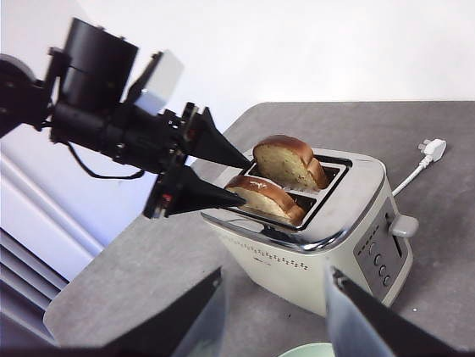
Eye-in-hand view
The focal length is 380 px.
est. length of the bread near (264, 197) ... 9.9 centimeters.
the bread near (264, 197) depth (from camera) ... 43.0 centimeters.
the toaster near (352, 231) z-depth ... 39.5 centimeters.
